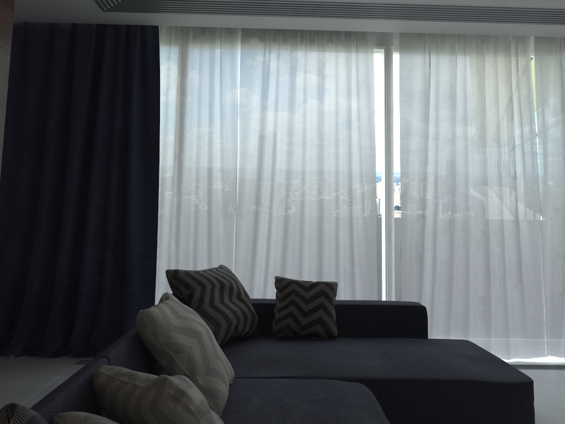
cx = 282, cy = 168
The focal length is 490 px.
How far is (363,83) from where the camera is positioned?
13.1 ft

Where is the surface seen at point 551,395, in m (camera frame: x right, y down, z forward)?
(1.64, 1.38, 2.97)

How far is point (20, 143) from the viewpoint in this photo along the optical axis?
3.77 meters

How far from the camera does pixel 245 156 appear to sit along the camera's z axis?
12.7 feet

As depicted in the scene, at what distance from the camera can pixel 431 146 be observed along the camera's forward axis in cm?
391

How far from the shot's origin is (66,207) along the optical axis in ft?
12.1

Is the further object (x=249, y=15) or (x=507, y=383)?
(x=249, y=15)

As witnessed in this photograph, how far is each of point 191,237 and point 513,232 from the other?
8.27 ft

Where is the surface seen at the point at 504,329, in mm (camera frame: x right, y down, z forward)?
(1700, 1231, 3731)

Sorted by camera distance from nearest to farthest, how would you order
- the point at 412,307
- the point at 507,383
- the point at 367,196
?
the point at 507,383
the point at 412,307
the point at 367,196

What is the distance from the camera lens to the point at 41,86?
3.84 metres

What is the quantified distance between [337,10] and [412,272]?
2062mm

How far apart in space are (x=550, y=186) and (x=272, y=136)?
89.2 inches

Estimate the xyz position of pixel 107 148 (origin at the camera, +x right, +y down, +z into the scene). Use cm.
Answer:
(-136, -16, 380)

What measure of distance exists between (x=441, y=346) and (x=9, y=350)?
3021 millimetres

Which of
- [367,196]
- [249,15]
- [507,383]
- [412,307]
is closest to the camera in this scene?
[507,383]

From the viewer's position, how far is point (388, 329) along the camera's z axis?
3.13 metres

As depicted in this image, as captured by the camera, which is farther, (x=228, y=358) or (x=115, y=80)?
(x=115, y=80)

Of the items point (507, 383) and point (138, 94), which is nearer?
point (507, 383)

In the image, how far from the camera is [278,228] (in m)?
3.86

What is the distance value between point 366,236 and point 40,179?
2.57 meters

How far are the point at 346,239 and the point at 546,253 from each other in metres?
1.57

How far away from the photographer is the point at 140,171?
3794 mm
